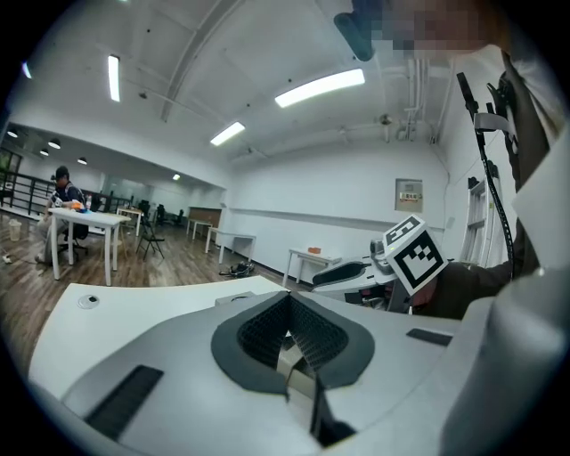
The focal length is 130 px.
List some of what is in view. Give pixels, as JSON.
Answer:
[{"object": "person", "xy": [61, 191]}]

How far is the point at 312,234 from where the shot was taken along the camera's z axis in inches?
106.52

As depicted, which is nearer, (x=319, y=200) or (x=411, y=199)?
(x=411, y=199)

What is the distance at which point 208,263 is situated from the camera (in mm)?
2674

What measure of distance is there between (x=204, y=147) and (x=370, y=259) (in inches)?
196.03

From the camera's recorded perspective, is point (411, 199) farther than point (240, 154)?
No

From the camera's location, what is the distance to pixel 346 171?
2.392m

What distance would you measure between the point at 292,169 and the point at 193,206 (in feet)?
17.286

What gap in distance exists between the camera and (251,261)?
355.7cm

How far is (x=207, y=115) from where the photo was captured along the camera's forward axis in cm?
246.3

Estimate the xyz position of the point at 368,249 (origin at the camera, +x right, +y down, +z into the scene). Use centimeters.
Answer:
(138.4, 41.3, 208.6)

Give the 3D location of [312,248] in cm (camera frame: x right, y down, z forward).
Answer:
(42.9, 39.6, 225.7)

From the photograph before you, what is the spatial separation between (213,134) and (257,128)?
1.461 meters

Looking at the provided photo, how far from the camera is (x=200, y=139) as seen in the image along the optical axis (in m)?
3.360

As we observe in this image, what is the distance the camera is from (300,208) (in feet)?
9.364

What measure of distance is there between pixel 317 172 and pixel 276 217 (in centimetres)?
141.4

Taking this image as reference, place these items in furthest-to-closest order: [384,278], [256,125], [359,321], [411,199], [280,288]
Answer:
1. [256,125]
2. [411,199]
3. [280,288]
4. [384,278]
5. [359,321]

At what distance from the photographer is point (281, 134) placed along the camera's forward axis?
2857 mm
